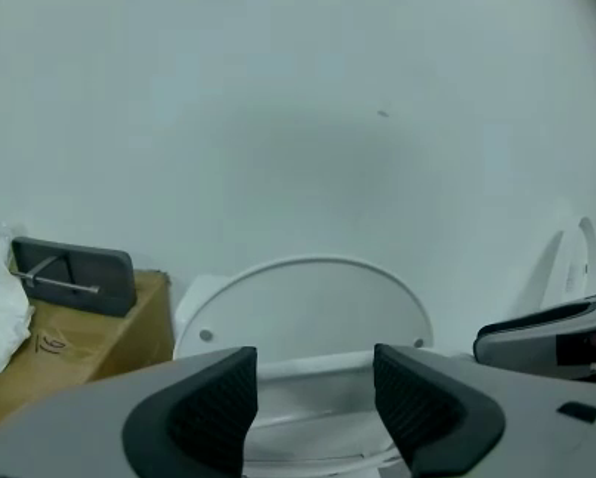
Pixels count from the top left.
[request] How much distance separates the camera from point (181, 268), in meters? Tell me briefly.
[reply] It's 0.462 meters away.
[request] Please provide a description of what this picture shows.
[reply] Two gripper fingers with black ribbed pads extend towards a white, rounded, lid-like object standing against a pale wall, with a cardboard box bearing a dark grey item on the left.
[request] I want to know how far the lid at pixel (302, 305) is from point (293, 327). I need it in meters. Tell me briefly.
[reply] I'd say 0.031 meters.
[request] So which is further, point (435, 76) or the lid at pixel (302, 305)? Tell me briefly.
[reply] Point (435, 76) lies farther out.
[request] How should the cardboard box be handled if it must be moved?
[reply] Remove the item on top first.
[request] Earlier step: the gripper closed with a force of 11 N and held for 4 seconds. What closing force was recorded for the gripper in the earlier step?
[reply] 11 N
